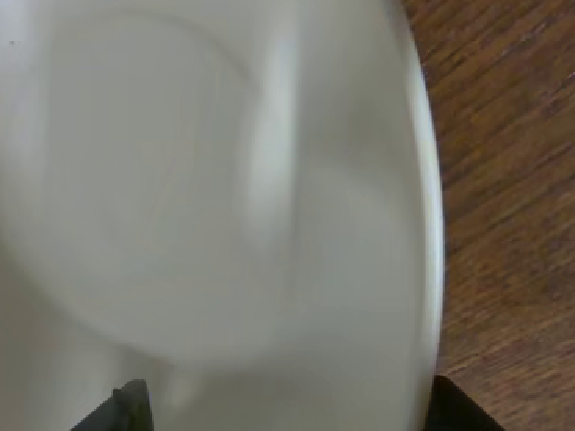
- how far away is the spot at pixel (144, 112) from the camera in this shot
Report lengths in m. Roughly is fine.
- approx. 0.14 m
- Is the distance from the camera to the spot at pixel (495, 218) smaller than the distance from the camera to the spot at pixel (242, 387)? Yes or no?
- yes
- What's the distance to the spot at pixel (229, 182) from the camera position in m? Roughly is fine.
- approx. 0.13 m
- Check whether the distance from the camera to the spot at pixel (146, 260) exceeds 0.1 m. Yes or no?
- yes
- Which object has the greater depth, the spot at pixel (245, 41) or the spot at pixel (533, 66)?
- the spot at pixel (245, 41)
